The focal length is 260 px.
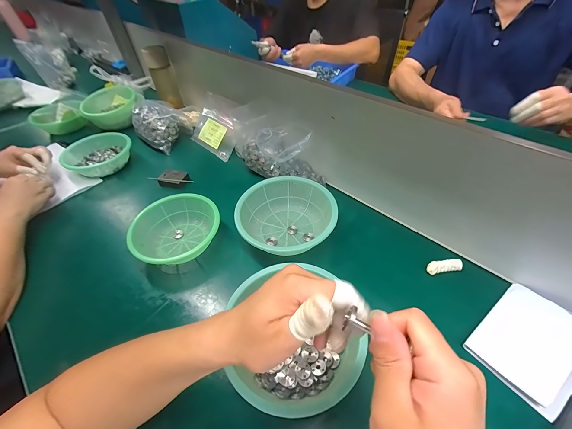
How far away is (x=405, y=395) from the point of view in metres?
0.165

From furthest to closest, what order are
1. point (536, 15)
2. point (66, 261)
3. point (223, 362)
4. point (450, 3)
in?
point (450, 3) > point (536, 15) > point (66, 261) > point (223, 362)

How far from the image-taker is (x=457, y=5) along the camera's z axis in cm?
85.3

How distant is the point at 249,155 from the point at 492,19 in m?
0.871

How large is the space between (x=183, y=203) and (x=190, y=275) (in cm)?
15.7

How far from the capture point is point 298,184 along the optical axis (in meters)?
0.572

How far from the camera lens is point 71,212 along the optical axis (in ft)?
2.062

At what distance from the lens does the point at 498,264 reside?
1.530 ft

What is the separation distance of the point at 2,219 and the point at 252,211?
49.9 centimetres

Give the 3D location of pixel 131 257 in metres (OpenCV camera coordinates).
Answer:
(-0.300, 0.085, 0.512)

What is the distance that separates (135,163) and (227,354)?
691 mm

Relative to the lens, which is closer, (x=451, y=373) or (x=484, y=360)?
(x=451, y=373)

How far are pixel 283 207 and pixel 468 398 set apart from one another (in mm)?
456

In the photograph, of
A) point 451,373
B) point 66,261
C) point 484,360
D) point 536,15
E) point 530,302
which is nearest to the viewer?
point 451,373

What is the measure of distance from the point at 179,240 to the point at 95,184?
0.321 metres

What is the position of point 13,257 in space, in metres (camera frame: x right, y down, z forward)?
(-0.521, 0.082, 0.504)

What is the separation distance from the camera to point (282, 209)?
0.580 m

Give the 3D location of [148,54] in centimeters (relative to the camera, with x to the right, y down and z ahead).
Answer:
(-40.9, -47.3, 78.0)

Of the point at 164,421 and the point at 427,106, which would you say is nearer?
the point at 164,421

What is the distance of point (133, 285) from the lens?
47.7 centimetres

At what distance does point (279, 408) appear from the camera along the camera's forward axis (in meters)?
0.290

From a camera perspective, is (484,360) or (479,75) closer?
(484,360)

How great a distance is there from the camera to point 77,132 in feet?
2.688
